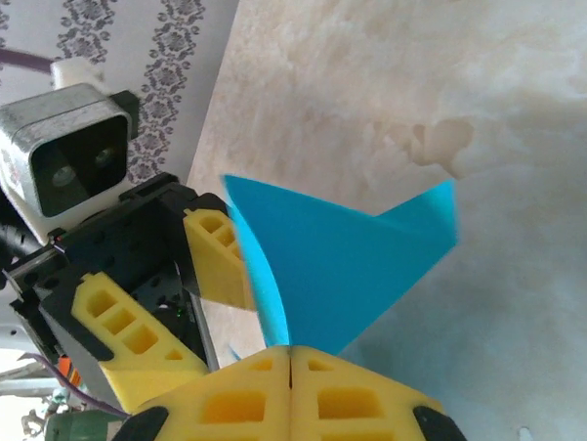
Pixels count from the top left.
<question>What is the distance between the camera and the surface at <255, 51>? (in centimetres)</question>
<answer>47.4 centimetres.</answer>
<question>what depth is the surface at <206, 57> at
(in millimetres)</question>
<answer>673 millimetres.</answer>
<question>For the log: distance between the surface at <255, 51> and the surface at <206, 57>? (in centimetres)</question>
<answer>23.9 centimetres.</answer>
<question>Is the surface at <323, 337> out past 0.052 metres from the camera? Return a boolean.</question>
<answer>True</answer>
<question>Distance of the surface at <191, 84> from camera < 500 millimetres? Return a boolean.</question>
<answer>False</answer>
